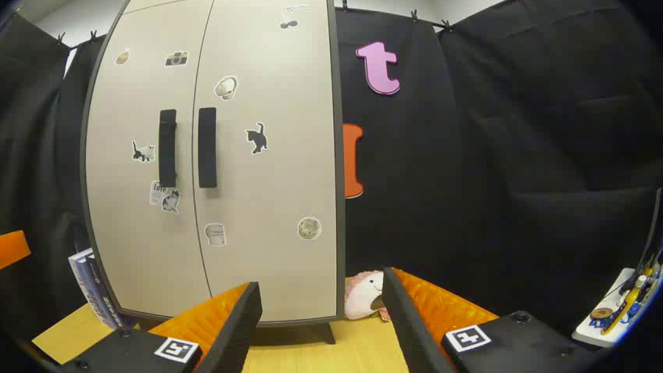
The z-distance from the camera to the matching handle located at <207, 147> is 36.8 cm.
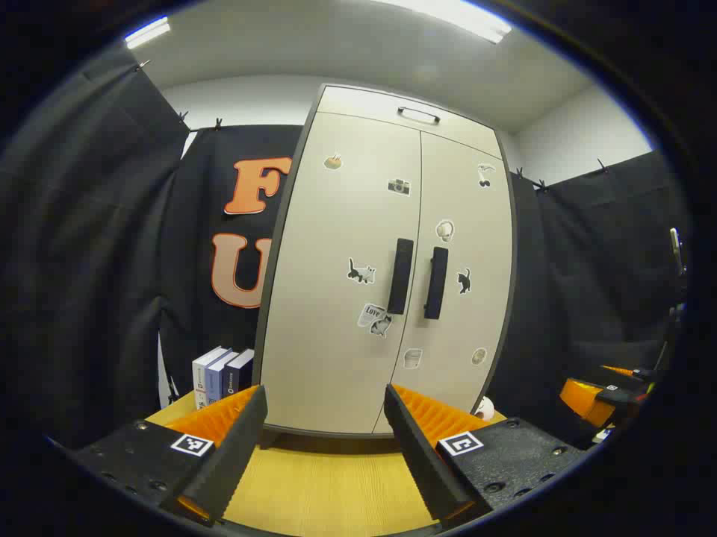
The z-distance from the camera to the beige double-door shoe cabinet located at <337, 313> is 45.0 cm.
